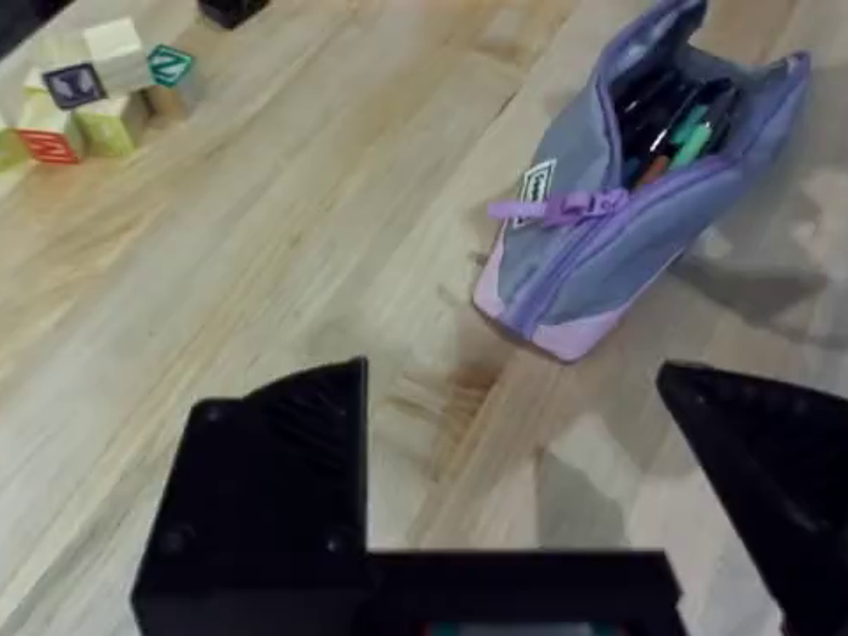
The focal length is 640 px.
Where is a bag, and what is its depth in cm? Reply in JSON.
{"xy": [585, 248], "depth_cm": 30.5}
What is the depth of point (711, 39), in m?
0.470
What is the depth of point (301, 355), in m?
0.361
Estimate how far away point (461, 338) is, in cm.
36.7
